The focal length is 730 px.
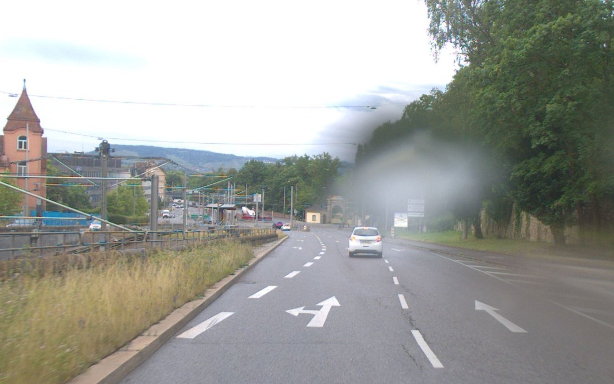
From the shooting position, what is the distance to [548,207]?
36558 mm

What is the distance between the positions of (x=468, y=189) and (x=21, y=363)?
161 feet

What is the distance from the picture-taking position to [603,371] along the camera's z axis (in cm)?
781

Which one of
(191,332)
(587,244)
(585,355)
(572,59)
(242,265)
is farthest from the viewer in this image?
(587,244)

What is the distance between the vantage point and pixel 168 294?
40.0ft

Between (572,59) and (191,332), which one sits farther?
(572,59)

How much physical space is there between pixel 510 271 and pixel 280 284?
35.8 ft

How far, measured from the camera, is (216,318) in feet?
41.0

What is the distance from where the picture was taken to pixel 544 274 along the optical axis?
79.0 ft

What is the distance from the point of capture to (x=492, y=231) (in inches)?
2358

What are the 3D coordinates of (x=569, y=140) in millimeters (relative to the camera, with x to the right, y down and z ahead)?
(12118, -2250, 33369)

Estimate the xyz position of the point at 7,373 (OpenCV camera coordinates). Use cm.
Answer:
(-247, 143, 610)

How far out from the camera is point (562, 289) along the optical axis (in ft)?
62.4

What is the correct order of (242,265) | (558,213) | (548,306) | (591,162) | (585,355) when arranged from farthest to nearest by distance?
(558,213)
(591,162)
(242,265)
(548,306)
(585,355)

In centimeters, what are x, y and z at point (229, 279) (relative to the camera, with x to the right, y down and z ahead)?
(-204, 221, 1944)

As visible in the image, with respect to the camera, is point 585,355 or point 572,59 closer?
point 585,355

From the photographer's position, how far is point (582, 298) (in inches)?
656

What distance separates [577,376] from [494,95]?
30229 millimetres

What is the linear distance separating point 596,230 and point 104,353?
99.7 ft

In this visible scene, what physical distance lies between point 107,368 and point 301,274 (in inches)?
652

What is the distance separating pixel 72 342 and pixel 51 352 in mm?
952

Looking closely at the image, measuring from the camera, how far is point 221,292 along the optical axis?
52.5ft

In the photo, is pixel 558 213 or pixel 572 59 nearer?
pixel 572 59
